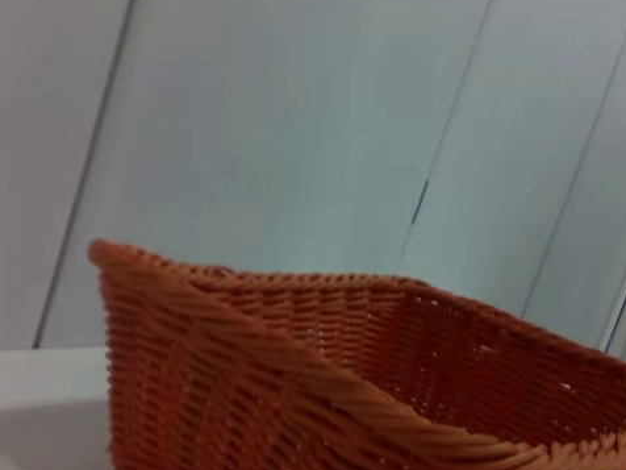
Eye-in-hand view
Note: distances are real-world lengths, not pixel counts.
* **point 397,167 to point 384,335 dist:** 0.232 meters.
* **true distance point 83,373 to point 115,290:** 0.199 meters.
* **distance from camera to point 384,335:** 0.580 meters.
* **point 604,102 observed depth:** 1.097 meters.
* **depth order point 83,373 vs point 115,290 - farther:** Point 83,373.
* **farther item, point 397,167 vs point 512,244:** Point 512,244.
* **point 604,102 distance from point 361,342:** 0.689 meters.
